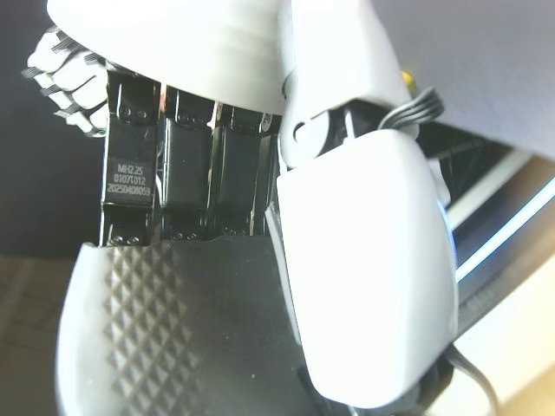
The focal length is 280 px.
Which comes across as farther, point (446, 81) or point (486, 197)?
point (486, 197)

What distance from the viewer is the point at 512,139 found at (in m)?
0.298

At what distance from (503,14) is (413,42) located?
0.380ft

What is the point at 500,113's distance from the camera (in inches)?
11.20

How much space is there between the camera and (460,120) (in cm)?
34.7

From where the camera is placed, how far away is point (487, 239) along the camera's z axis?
0.448 meters

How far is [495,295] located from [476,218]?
14.0 cm

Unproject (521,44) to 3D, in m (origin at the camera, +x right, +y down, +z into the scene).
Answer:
(0.197, -0.145, 0.209)

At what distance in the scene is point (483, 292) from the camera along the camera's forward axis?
0.414 metres

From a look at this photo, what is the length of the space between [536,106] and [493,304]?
0.964 ft

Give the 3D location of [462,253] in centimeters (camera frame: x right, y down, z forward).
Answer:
(31.2, 5.1, 46.0)

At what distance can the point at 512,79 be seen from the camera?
9.48 inches

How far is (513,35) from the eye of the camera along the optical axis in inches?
8.18

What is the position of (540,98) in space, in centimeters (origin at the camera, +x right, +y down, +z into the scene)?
(23.4, -11.2, 23.1)

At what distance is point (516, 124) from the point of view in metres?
0.276

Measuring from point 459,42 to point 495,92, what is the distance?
62mm

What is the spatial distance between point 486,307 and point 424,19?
1.303ft

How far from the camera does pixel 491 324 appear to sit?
0.394 m

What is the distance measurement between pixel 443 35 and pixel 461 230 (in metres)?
0.337
